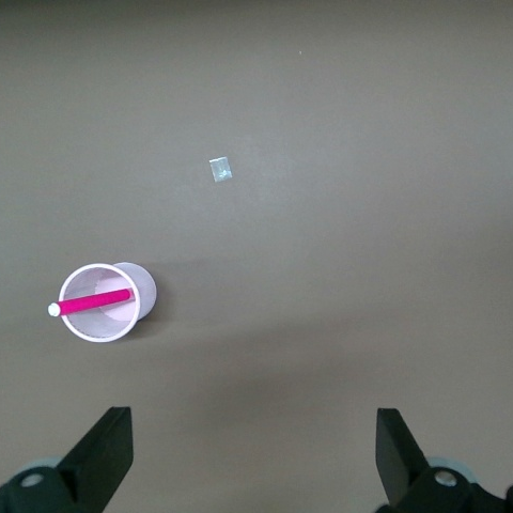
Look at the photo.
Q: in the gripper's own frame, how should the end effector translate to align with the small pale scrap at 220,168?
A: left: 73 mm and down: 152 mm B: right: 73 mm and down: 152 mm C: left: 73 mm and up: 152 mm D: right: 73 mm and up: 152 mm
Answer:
C
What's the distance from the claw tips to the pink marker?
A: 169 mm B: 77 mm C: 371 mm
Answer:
C
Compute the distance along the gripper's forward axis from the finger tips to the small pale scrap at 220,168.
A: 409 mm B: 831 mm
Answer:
A
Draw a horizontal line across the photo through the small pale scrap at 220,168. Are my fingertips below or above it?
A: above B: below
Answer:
B
